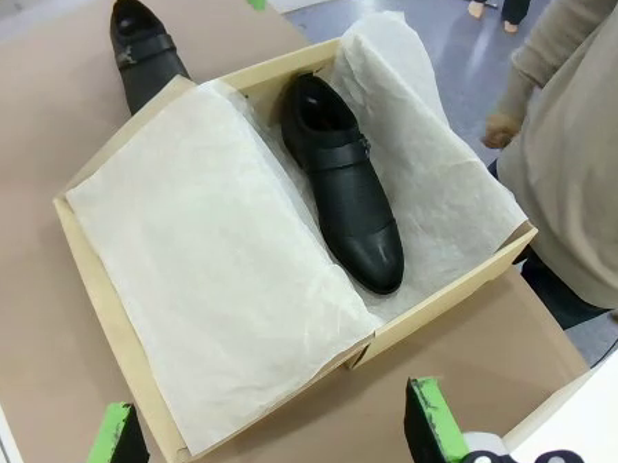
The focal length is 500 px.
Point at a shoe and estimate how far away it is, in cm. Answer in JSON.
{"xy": [326, 142], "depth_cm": 50.9}
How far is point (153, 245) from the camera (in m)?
0.504
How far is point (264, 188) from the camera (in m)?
0.450
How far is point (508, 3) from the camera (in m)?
1.832
